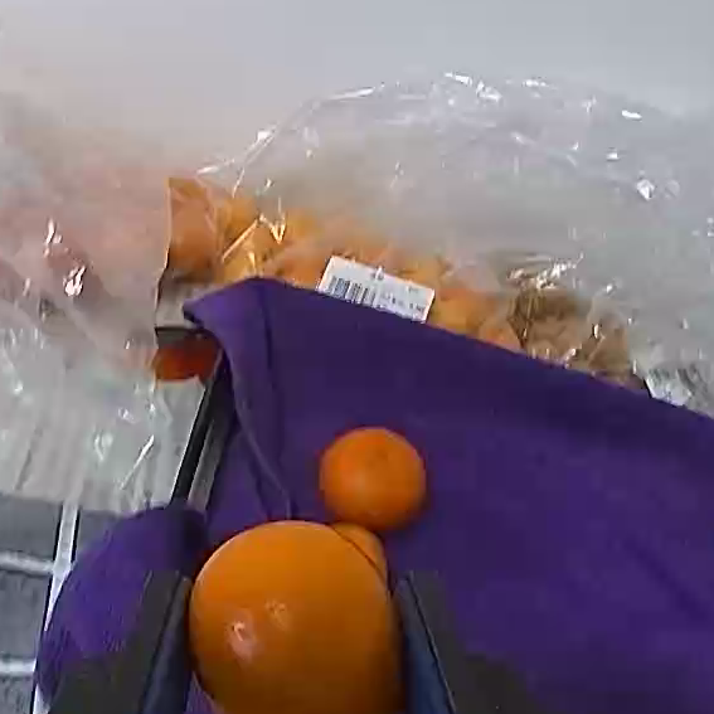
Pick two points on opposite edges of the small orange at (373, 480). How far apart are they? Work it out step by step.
True span: about 4.0 cm
Edge pixels: (319, 480), (426, 480)
Span in pixels = 426 - 319 = 107 px
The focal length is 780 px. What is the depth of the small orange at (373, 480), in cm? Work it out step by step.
Distance from the camera = focal length * true span / span in pixels = 780 * 4.0 / 107 = 29.2 cm
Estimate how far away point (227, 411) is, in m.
0.304
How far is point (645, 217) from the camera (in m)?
0.431
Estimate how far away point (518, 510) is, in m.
0.325
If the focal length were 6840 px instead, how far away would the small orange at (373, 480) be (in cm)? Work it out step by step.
Distance from the camera = focal length * true span / span in pixels = 6840 * 4.0 / 107 = 255.7 cm
